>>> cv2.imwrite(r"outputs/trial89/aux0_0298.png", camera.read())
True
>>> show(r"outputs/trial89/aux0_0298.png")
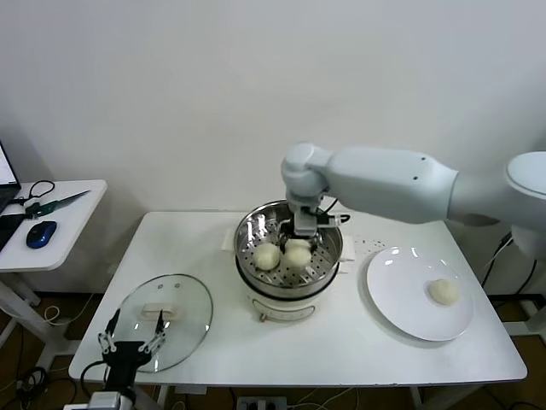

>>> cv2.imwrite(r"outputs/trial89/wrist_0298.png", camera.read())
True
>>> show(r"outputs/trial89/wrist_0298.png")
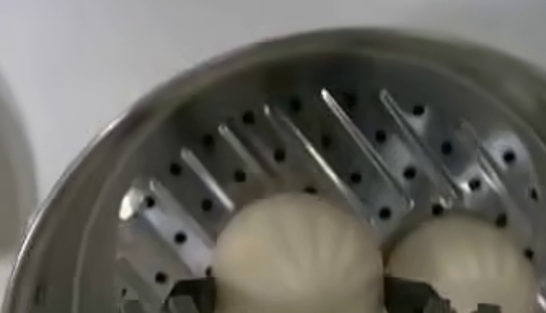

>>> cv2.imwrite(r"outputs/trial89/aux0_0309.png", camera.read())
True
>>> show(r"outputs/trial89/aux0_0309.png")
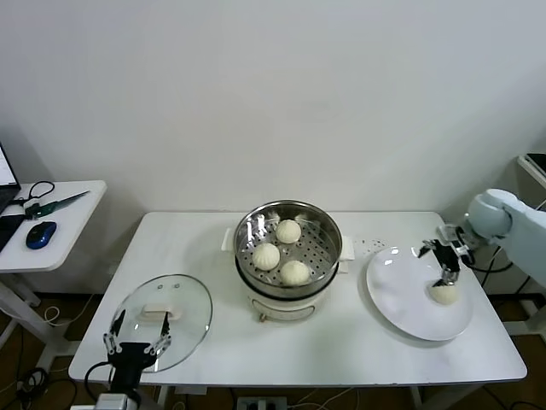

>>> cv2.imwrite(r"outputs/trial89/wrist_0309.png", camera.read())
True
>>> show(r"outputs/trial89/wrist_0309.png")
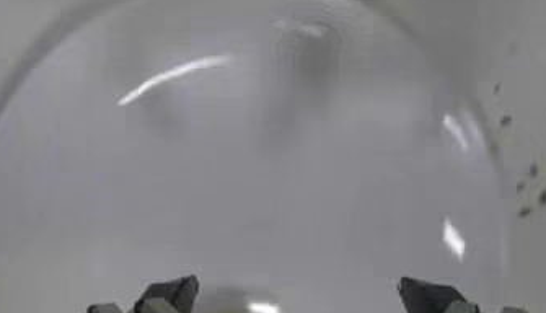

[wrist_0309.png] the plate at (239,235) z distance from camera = 33 cm
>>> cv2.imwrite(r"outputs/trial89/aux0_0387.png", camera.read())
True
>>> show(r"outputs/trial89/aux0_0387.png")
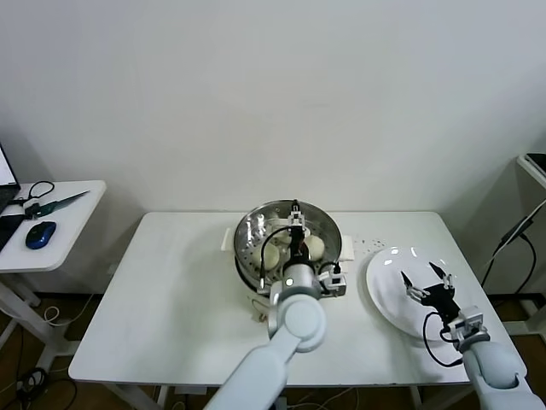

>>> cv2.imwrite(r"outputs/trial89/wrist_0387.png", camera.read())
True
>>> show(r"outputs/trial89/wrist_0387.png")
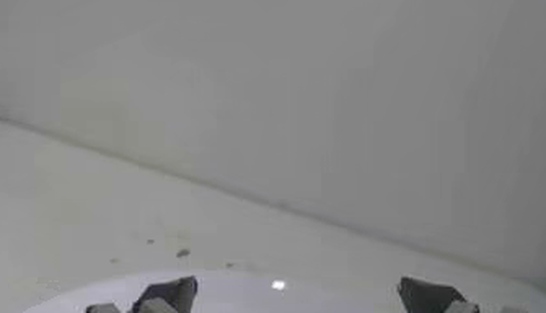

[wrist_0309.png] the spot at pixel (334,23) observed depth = 32 cm
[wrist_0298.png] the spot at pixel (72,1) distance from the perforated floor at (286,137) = 23 cm
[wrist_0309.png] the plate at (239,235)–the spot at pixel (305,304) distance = 6 cm
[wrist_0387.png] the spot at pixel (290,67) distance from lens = 53 cm
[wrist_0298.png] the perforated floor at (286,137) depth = 28 cm
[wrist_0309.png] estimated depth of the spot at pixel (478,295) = 35 cm
